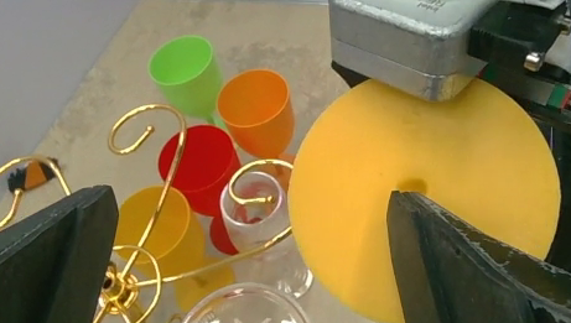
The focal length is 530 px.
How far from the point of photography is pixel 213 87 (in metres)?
0.658

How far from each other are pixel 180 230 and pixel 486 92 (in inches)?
18.70

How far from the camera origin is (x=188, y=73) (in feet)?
2.237

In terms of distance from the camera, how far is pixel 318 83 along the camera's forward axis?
803 mm

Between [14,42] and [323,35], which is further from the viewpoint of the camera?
[323,35]

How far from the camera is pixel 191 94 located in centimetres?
64.5

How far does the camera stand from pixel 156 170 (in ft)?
2.524

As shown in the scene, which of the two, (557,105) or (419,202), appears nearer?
(419,202)

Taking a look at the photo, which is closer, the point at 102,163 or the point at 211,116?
the point at 211,116

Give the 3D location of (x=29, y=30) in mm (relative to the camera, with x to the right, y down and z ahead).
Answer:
(-391, -200, 787)

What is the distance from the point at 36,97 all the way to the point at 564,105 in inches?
32.21

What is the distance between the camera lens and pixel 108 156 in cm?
80.2

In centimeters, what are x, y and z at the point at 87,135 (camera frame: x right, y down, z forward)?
(-31.4, -4.2, 83.5)

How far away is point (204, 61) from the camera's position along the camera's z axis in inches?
26.12

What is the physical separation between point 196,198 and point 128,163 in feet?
0.911

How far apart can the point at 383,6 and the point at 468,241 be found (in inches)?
2.55

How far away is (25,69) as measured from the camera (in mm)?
794
